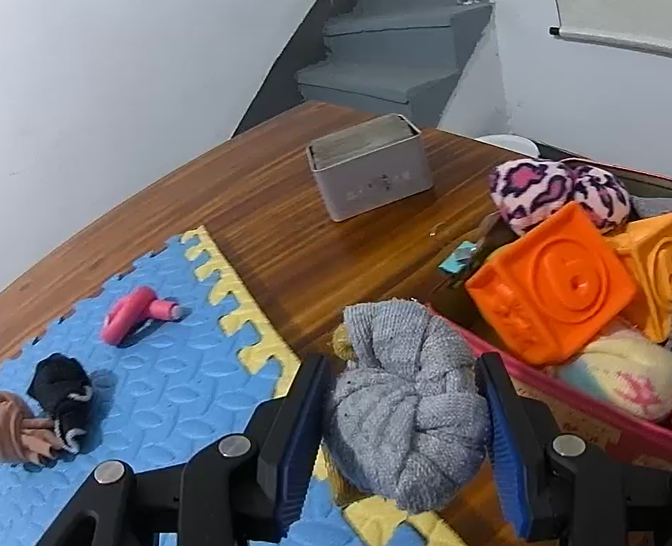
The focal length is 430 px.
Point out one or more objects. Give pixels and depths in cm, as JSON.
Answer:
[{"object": "black sock ball", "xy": [62, 392], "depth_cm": 26.6}, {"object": "foam mat", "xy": [170, 410], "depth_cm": 26.8}, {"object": "red bin", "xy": [663, 452], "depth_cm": 12.4}, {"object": "grey metal tin", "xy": [370, 174], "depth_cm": 39.8}, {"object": "knotted grey sock ball", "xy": [410, 402], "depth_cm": 9.4}, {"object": "pink toy", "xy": [136, 311], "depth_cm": 33.4}]

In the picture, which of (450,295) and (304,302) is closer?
(450,295)

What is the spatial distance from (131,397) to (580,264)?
303 millimetres

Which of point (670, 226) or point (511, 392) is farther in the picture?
point (670, 226)

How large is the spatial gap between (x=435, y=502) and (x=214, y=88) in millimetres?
2025

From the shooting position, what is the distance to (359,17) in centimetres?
180.6

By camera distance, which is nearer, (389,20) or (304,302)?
(304,302)

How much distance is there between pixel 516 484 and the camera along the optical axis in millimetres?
68

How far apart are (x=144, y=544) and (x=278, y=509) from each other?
2.8 cm

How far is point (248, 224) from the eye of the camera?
486 mm

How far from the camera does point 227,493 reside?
0.067m

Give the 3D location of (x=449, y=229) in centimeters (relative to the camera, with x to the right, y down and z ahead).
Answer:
(9.6, -3.6, 35.6)

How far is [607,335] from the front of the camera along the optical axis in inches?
6.31

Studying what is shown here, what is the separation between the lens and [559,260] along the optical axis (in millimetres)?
164

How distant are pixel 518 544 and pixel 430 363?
132mm

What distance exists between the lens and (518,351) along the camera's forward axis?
0.188 meters

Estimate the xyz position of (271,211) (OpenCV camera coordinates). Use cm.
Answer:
(-7.4, -7.0, 49.1)

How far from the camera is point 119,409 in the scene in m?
0.284
